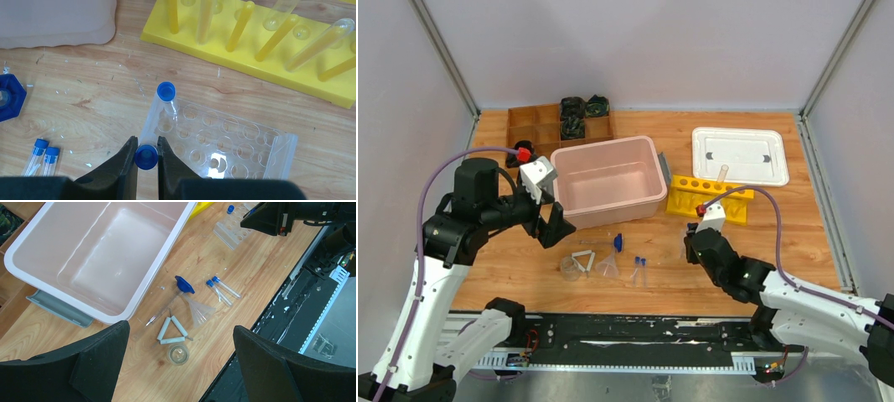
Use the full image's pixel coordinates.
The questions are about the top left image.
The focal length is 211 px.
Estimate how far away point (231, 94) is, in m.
0.229
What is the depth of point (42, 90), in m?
0.254
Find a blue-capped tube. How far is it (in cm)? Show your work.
Location: (146, 156)
Edges: (145, 144), (145, 169)
Apparent size = 169 - 144 = 25 px
Actual size ≈ 1.4 cm
Depth = focal length × actual size / apparent size = 211 × 1.4 / 25 = 11.8 cm
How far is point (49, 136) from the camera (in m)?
0.242
